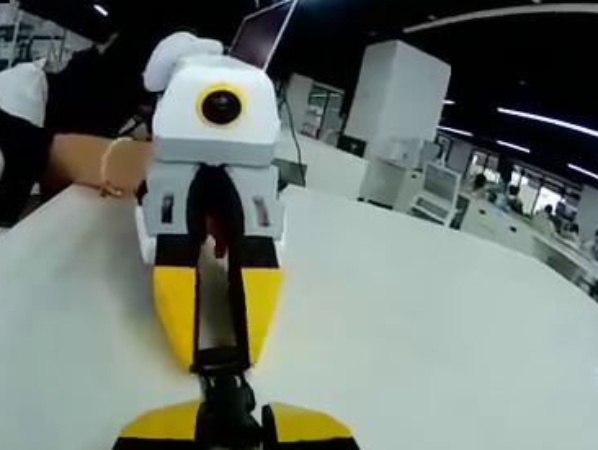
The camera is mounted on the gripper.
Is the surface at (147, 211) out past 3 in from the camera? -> yep
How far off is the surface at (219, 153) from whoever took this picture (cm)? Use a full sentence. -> The z-distance from the camera to the surface at (219, 153) is 20.1 cm.
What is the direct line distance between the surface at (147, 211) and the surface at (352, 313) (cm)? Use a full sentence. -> The vector from the surface at (147, 211) to the surface at (352, 313) has a length of 16.3 cm.
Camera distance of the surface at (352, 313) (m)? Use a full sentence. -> The surface at (352, 313) lies at roughly 0.253 m from the camera.
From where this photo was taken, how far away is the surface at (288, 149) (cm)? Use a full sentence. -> The surface at (288, 149) sits 210.1 cm from the camera.
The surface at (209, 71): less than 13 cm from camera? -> nope
